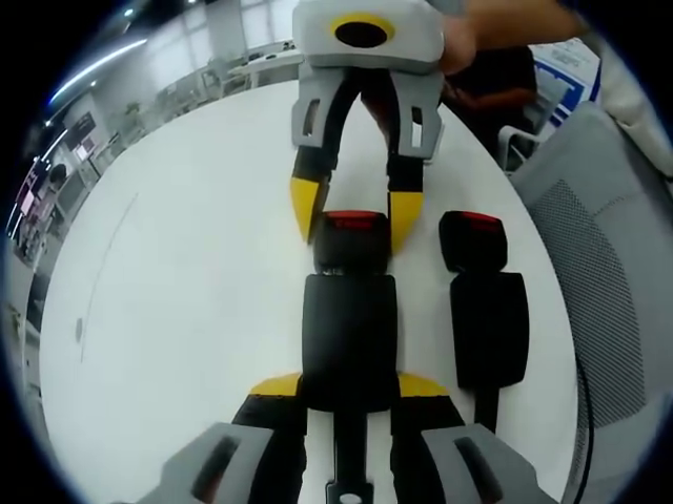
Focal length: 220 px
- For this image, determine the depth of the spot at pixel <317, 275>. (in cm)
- about 11.7 cm
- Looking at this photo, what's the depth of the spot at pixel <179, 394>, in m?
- about 0.112 m
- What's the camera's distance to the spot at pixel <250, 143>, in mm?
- about 258 mm
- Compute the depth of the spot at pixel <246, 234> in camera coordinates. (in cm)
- about 17.9 cm
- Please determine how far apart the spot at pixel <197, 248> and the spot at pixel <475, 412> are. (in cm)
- about 26.1 cm
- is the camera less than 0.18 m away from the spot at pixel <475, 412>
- yes
